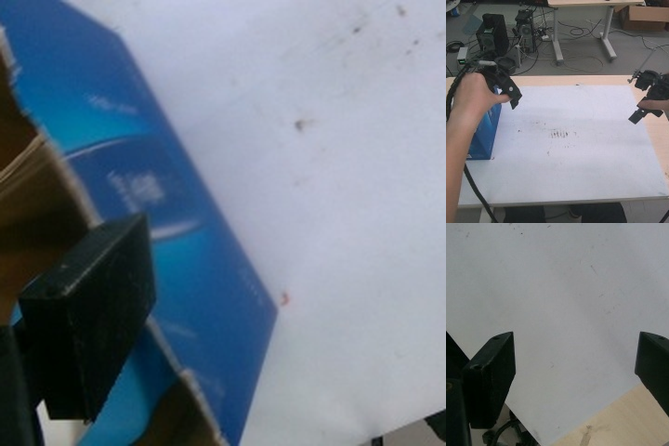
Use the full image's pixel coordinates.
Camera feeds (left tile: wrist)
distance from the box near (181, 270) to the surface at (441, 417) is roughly 39.7 cm
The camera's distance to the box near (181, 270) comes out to 21.0 cm.
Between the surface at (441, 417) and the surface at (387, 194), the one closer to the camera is the surface at (387, 194).
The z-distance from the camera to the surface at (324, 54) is 27.9 cm.
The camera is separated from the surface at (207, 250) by 25.6 cm.
